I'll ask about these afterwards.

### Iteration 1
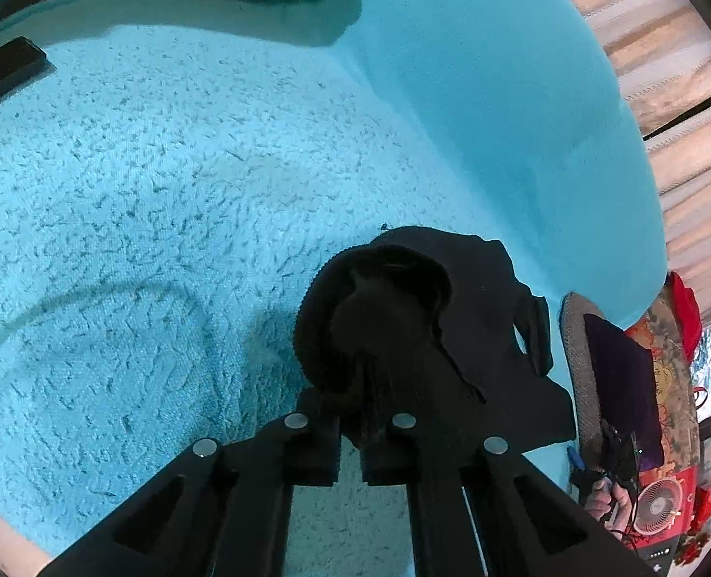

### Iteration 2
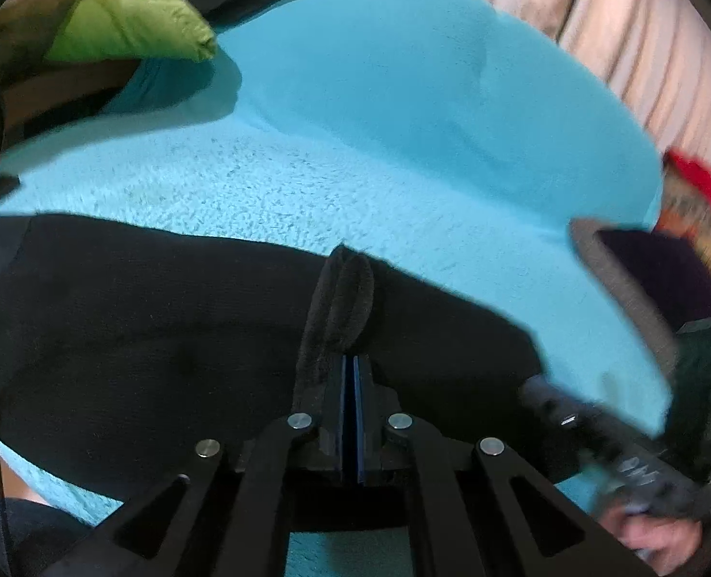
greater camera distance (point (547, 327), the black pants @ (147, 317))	point (547, 327)
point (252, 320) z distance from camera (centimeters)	12.4
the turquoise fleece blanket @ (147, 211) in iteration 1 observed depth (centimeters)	9.8
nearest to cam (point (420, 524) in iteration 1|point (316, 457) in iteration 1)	point (420, 524) in iteration 1
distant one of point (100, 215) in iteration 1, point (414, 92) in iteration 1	point (414, 92) in iteration 1
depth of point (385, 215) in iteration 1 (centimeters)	22.7
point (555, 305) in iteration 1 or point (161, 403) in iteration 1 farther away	point (555, 305) in iteration 1
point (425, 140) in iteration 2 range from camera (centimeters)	50.6
